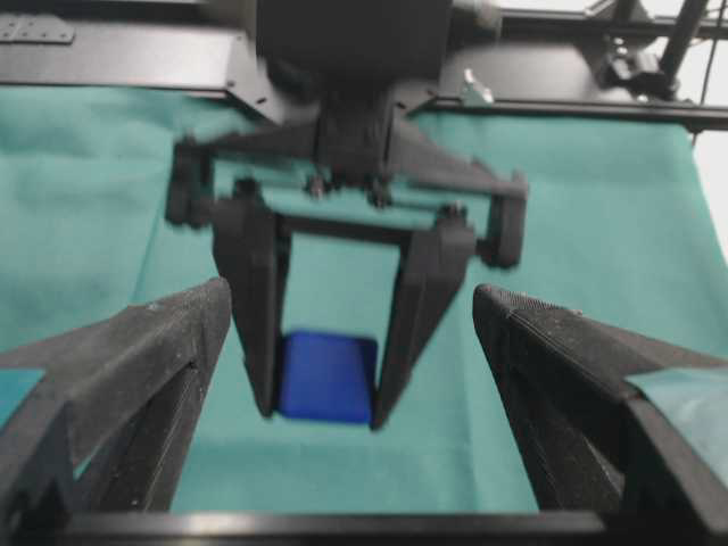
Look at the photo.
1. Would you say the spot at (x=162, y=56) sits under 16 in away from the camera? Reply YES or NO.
NO
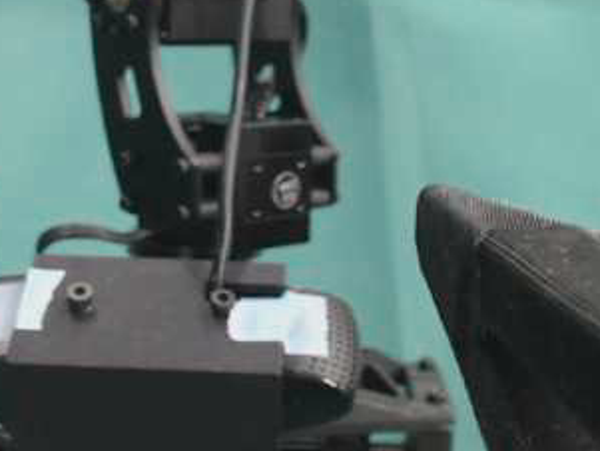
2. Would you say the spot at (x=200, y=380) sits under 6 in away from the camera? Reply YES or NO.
NO
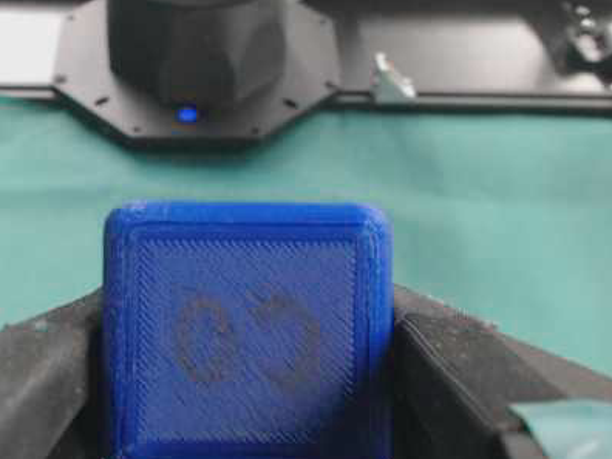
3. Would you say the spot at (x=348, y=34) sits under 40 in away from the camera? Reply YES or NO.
YES
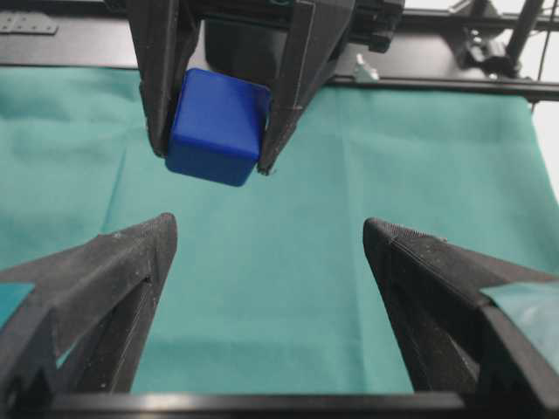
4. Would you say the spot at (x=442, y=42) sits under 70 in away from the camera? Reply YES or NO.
YES
